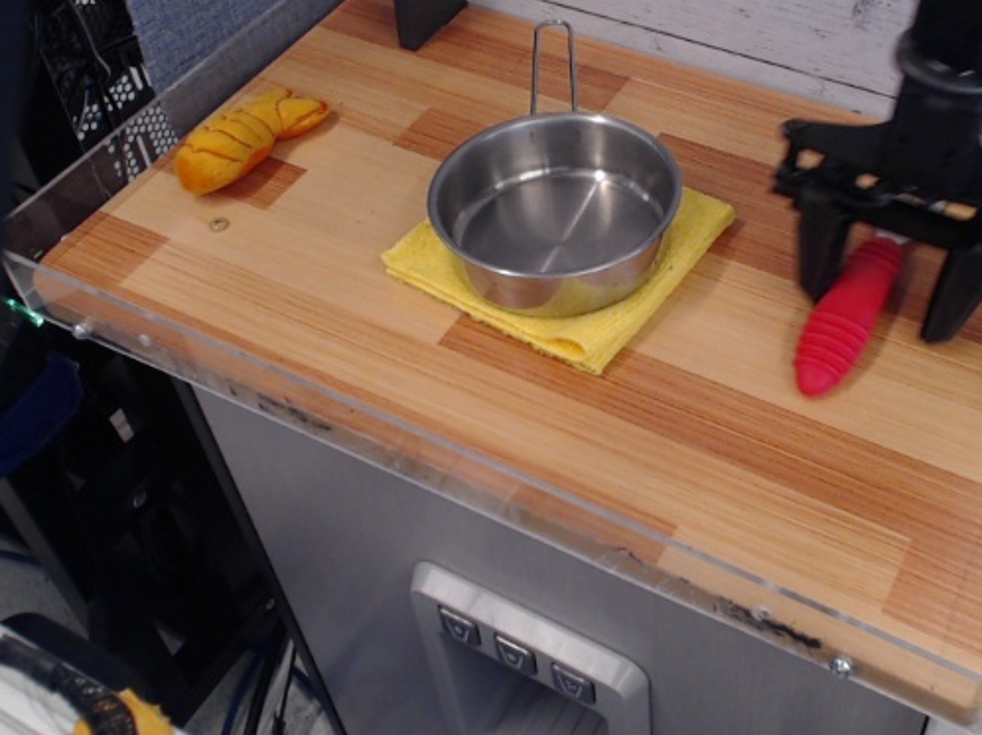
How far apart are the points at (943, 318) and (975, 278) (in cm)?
2.3
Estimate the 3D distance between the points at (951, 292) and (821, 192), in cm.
5.9
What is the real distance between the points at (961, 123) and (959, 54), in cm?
2.5
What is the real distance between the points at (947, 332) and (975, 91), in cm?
10.1
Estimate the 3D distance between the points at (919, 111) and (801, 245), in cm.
7.3
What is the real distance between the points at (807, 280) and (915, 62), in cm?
10.2
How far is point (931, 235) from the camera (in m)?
0.431
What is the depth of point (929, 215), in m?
0.432
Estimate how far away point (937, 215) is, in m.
0.433
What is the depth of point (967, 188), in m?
0.416
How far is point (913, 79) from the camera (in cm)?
38.5
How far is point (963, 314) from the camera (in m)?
0.433
